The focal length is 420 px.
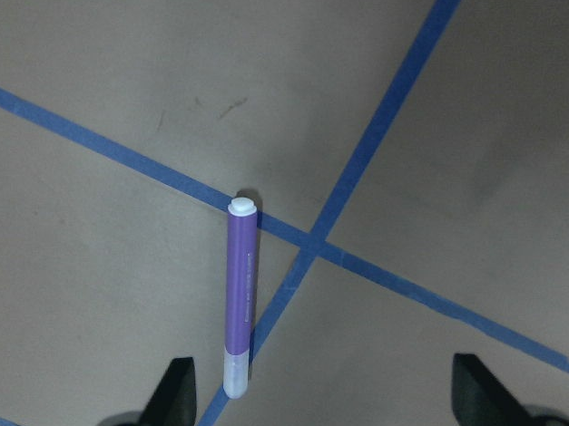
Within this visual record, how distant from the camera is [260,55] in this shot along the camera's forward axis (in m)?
0.203

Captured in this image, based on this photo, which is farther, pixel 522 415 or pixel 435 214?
pixel 435 214

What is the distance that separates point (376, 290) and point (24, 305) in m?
0.222

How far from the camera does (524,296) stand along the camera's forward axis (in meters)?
0.245

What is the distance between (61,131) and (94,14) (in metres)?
0.063

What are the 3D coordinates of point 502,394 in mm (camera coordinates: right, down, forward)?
(60, 51, 116)

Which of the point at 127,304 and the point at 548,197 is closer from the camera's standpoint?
the point at 548,197

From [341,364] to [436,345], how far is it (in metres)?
0.061

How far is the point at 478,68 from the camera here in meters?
0.199

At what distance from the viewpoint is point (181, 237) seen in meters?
0.244

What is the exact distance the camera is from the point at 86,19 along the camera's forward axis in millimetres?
202

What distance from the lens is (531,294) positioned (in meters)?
0.244

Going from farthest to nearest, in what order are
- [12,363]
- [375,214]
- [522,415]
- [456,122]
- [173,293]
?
1. [12,363]
2. [173,293]
3. [375,214]
4. [456,122]
5. [522,415]

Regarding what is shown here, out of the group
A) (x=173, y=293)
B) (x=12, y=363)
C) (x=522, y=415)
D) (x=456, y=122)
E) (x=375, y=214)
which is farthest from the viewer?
(x=12, y=363)

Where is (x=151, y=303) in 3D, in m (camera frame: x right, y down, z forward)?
(-0.083, 0.056, 0.263)

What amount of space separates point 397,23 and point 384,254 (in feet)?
0.396

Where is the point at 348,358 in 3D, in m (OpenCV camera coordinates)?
(0.041, 0.094, 0.270)

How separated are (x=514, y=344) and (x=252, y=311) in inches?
6.41

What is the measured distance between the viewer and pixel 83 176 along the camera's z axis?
0.233m

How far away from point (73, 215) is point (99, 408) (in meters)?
0.151

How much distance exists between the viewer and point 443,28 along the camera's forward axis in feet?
0.635

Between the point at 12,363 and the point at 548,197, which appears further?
the point at 12,363

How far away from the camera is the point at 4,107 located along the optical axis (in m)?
0.220
